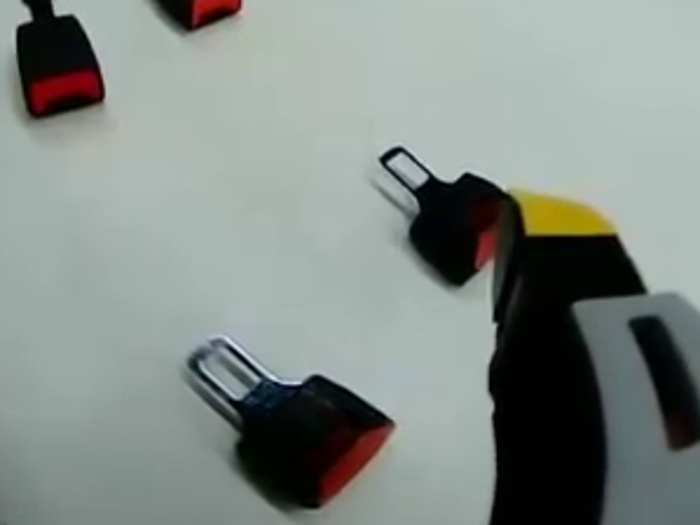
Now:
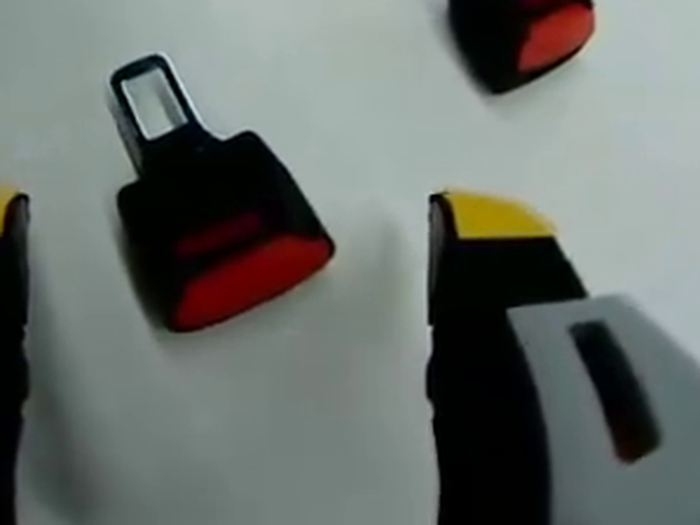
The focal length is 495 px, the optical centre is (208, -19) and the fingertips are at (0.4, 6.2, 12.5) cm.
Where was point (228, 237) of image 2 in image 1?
[335, 443]
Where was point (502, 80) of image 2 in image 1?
[463, 275]
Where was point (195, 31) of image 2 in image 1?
[228, 302]
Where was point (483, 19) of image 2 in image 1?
[440, 240]
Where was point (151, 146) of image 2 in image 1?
[242, 405]
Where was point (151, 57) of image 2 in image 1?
[213, 341]
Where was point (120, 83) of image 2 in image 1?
[197, 365]
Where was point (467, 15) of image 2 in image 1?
[426, 239]
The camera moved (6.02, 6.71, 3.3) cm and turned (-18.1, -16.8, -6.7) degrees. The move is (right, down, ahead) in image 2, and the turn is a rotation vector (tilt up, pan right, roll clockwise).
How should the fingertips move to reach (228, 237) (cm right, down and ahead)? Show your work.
Match in image 1: (335, 443)
Lens distortion: too large to triangulate
Depth ≈ 11.0 cm
Right of the camera ≈ 0.5 cm
Down from the camera ≈ 6.3 cm
From the fingertips = (right, down, depth) - fingertips = (0.5, 6.3, 11.0) - (0.4, 6.2, 12.5) = (0.1, 0.1, -1.5) cm
Is that point where the fingertips would close? yes
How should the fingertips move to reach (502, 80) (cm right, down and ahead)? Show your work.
Match in image 1: (463, 275)
Lens distortion: too large to triangulate
Depth ≈ 15.3 cm
Right of the camera ≈ 10.5 cm
Down from the camera ≈ 3.6 cm
From the fingertips = (right, down, depth) - fingertips = (10.5, 3.6, 15.3) - (0.4, 6.2, 12.5) = (10.1, -2.6, 2.8) cm
Is that point where the fingertips would close? no
